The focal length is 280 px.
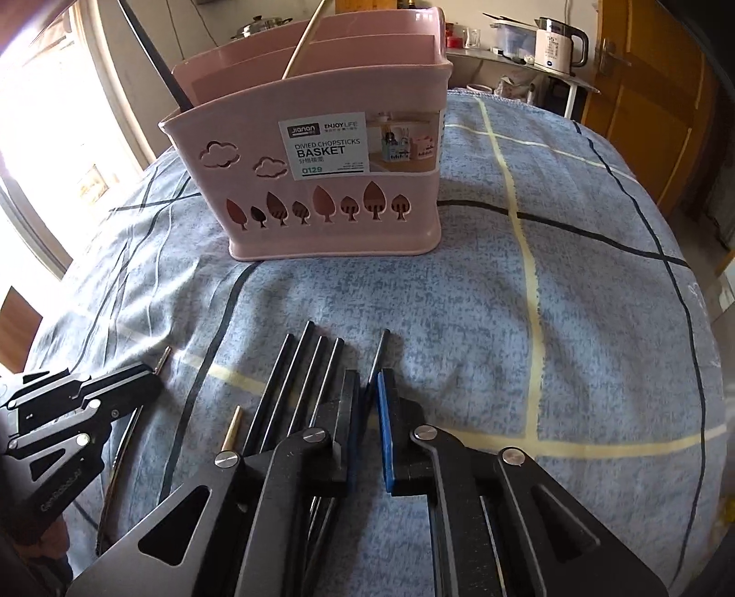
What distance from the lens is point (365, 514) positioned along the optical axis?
0.310ft

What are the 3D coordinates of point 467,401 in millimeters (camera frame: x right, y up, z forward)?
(45, -41, 115)

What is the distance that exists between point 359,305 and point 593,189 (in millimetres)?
256

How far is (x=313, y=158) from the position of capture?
4.70 inches

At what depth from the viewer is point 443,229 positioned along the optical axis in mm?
171

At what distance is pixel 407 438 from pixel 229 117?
148 millimetres

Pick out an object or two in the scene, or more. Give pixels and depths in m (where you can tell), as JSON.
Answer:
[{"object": "counter", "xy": [490, 55]}, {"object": "single black chopstick", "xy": [381, 348], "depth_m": 0.134}, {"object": "electric kettle", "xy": [557, 44]}]

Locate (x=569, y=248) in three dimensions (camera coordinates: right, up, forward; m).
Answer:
(0.139, 0.041, 0.153)

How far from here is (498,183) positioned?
195 millimetres

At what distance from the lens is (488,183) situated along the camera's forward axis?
0.196 meters

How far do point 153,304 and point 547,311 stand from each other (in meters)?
0.256

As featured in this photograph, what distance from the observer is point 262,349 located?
5.51 inches

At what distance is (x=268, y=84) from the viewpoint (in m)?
0.084

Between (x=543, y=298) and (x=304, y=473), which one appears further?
(x=543, y=298)

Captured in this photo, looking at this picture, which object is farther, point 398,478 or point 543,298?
point 543,298

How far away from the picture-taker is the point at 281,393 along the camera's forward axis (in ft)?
0.409

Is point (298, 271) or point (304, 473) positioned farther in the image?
point (298, 271)

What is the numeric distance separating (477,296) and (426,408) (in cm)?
6.5
